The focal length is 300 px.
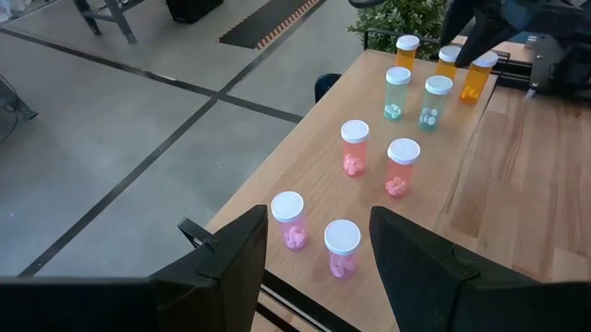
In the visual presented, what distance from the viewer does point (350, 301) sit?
246mm

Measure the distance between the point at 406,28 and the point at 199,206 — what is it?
4.404ft

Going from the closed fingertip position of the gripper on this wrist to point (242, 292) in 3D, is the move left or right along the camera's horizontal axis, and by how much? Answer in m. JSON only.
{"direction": "left", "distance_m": 0.023}

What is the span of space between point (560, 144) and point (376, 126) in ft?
1.216

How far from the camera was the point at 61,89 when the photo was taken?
2533 millimetres

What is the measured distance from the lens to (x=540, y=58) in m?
0.613

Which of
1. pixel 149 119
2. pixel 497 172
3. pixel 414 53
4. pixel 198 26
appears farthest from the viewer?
pixel 198 26

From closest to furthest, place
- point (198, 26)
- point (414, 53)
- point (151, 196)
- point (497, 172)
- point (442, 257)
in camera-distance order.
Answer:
1. point (442, 257)
2. point (414, 53)
3. point (497, 172)
4. point (151, 196)
5. point (198, 26)

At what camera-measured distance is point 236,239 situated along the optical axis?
0.076 metres

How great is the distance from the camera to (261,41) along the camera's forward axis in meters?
2.687

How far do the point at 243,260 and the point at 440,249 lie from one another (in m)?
0.047

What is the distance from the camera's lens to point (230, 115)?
2050 millimetres

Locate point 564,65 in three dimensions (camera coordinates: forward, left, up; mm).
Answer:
(550, -497, 193)

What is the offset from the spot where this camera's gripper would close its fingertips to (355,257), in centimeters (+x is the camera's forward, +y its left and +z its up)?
(15.5, -4.2, -6.0)

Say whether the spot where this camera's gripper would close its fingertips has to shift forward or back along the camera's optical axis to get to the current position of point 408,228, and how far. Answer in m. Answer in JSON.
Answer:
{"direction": "back", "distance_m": 0.023}

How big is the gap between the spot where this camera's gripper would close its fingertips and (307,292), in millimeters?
169

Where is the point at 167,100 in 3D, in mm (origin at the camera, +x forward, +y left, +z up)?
(2263, 986, 521)

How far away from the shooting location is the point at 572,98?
56.0cm

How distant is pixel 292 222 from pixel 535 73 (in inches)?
25.14

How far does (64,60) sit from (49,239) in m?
2.200

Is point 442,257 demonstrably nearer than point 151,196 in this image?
Yes

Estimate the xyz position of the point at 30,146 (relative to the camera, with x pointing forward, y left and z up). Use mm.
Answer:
(2074, 1869, 157)

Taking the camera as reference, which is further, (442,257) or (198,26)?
(198,26)

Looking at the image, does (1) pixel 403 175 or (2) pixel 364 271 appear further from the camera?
(1) pixel 403 175

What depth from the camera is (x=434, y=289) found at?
69 mm

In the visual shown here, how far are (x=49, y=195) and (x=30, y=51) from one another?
2.352 metres

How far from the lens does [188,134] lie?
197.5cm
